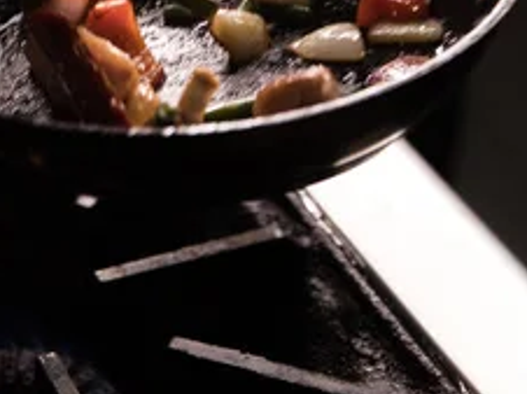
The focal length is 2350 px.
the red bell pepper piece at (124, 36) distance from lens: 0.969 m
